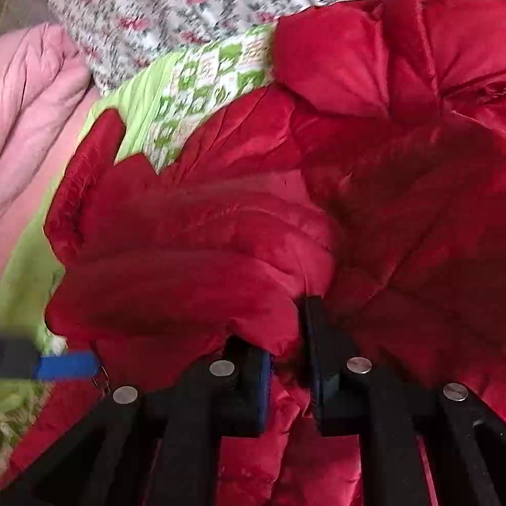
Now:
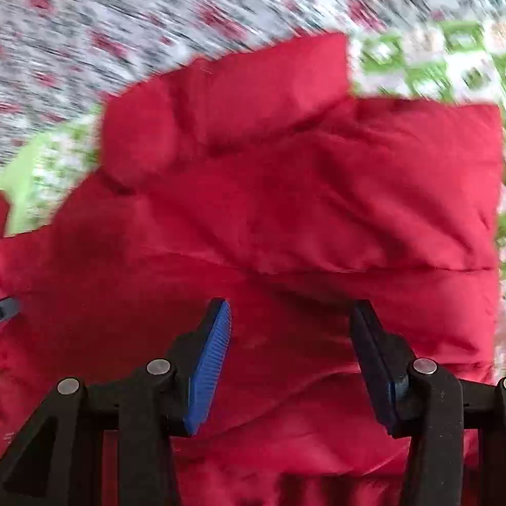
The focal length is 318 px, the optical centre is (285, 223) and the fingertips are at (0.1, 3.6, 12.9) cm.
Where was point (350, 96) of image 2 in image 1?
out of view
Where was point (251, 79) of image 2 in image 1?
[475, 24]
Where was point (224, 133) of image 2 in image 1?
[449, 72]
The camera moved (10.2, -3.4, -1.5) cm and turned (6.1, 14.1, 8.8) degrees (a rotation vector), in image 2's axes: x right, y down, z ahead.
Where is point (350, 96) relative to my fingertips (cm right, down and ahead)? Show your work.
In image 1: out of view, so can't triangulate
Depth by eye ≈ 23.2 cm
Right of the camera ≈ 5.1 cm
Down from the camera ≈ -10.0 cm
From the fingertips = (right, down, depth) - fingertips = (5.1, -10.0, 23.2) - (0.1, 3.6, 12.9) = (5.0, -13.6, 10.3) cm
Would closing now pinch that exact spot? no
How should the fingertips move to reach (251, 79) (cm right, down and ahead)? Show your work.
In image 1: (475, 24)
Lens distortion: too large to triangulate
Depth by eye ≈ 22.1 cm
Right of the camera ≈ -2.5 cm
Down from the camera ≈ -10.8 cm
From the fingertips = (right, down, depth) - fingertips = (-2.5, -10.8, 22.1) - (0.1, 3.6, 12.9) = (-2.6, -14.4, 9.2) cm
Would closing now pinch that exact spot? no
